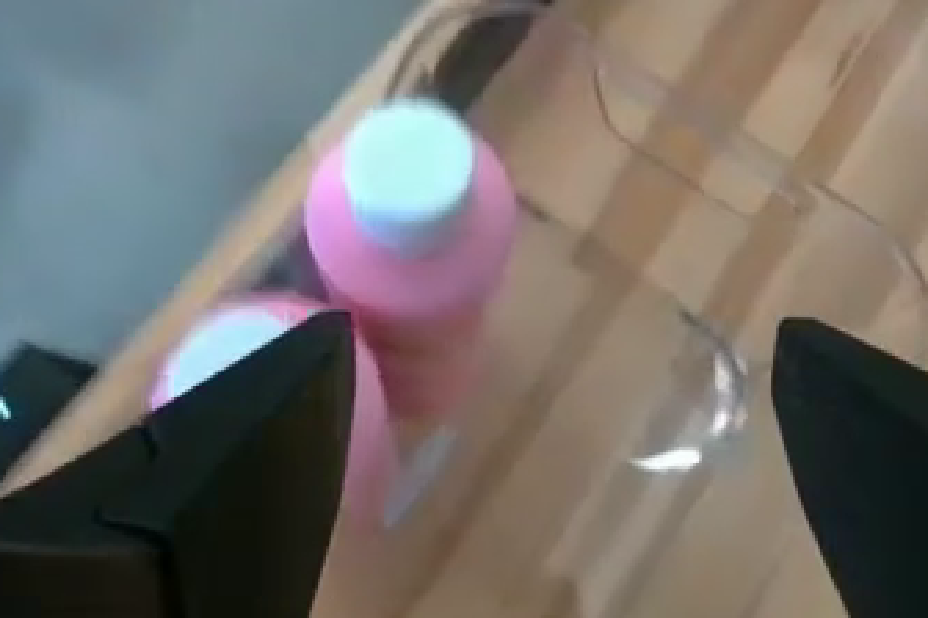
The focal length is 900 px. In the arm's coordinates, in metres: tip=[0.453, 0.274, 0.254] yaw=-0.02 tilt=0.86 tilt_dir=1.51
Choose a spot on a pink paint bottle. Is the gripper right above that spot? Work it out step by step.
Pink paint bottle: pixel (412, 211)
Where the gripper would land: (492, 597)
Gap right in the image ~ -0.023 m
Gap up in the image ~ 0.053 m
Image right, in the arm's axes = (cos(yaw), sin(yaw)) = (cos(-0.02), sin(-0.02)) = (1.000, -0.020)
Image up, in the arm's axes = (-sin(yaw), cos(yaw)) = (0.020, 1.000)
Move = gap right * image right + gap up * image up = -0.023 * (1.000, -0.020) + 0.053 * (0.020, 1.000) = (-0.022, 0.053) m
Goal = tip + move = (0.453, 0.274) + (-0.022, 0.053) = (0.431, 0.327) m
Distance to move = sqrt((-0.022)**2 + 0.053**2) = 0.057 m
Lined up (within 0.02 m)? 0.057 >= 0.02, so no
